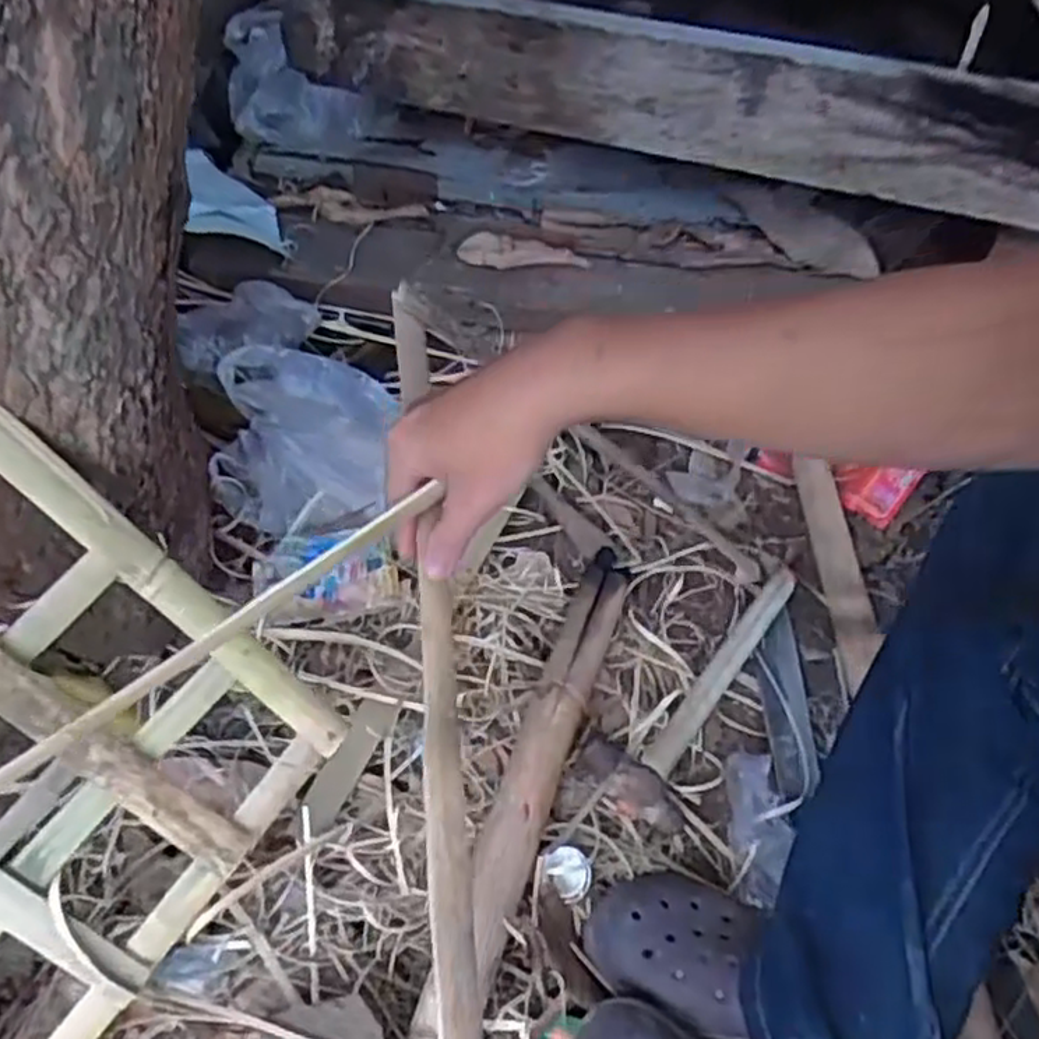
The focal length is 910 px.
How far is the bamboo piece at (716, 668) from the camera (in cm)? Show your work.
Opposite edges: (792, 573), (653, 767)
Physical size ≈ 21.2 cm
Size in pixels = sqrt((792 - 653)^2 + (767 - 573)^2) = 239 px
Distance = focal length * physical size / size in pixels = 910 * 21.2 / 239 = 80.7 cm
